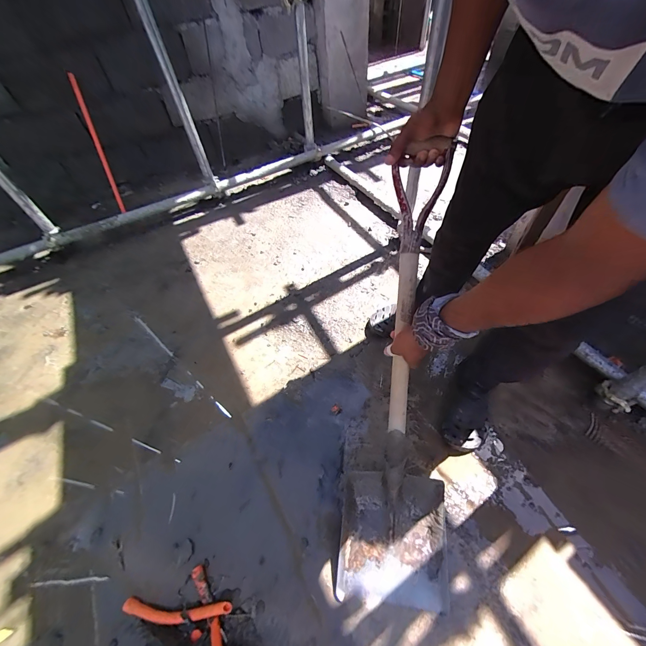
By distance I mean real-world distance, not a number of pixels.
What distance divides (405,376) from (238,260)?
1080 mm

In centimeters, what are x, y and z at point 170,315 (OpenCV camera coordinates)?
(-62.8, -3.1, 123.6)

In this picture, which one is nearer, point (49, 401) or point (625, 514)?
point (625, 514)

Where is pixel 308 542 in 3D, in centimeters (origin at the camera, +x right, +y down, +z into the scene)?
(-3.6, 54.8, 74.9)

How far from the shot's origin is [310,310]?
1.20m

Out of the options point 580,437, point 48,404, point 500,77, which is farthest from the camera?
point 48,404

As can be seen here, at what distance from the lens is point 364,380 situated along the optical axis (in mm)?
995

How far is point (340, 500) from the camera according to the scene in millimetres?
794

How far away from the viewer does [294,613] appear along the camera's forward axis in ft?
2.19

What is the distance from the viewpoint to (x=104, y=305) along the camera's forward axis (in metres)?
1.22

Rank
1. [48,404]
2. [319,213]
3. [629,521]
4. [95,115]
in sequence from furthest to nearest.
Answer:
[95,115], [319,213], [48,404], [629,521]

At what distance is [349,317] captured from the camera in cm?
116.6

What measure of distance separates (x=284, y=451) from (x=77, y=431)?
25.76 inches

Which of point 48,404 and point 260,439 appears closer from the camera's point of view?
point 260,439

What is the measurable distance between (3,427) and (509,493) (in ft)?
4.87

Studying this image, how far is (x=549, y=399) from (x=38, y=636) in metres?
1.41

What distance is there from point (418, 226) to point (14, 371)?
1402 mm

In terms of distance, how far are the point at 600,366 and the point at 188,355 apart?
135.0 cm

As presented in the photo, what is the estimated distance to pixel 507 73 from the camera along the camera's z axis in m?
0.45

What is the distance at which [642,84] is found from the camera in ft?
0.60

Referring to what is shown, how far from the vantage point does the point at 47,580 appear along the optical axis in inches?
27.86

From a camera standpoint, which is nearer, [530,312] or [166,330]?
[530,312]

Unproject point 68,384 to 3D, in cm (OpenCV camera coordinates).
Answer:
(-87.8, 21.2, 103.2)
